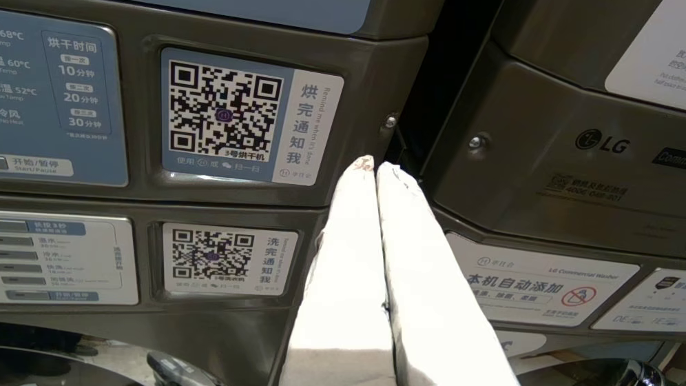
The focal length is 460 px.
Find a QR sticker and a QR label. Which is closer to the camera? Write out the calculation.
QR sticker: at (224, 100), depth ≈ 25.7 cm
QR label: at (231, 260), depth ≈ 36.2 cm
Comparison: 25.7 < 36.2
Closer: QR sticker
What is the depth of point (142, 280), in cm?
35.9
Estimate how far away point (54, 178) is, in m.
0.28
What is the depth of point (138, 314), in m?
0.39
